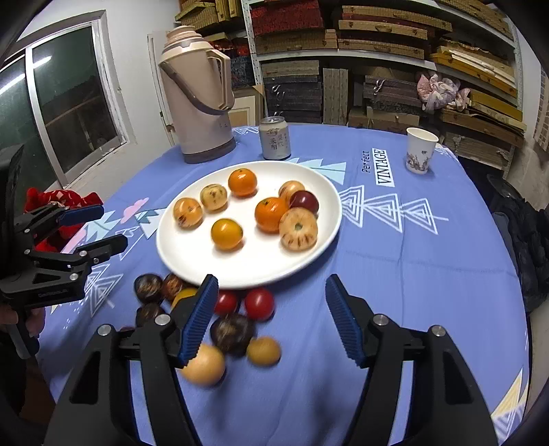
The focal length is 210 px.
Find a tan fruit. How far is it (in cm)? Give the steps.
Pixel: (298, 230)
Edge pixels: (298, 207), (298, 251)
Apparent size = 251 - 207 = 44 px
Physical size ~ 5.0 cm
Distance = focal length * physical size / apparent size = 210 * 5.0 / 44 = 23.9 cm
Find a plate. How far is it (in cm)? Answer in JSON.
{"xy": [191, 256], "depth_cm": 26.3}
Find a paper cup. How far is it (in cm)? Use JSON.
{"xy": [422, 141], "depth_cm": 30.5}
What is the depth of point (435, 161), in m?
0.382
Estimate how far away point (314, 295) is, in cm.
21.1
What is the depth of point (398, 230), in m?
0.256
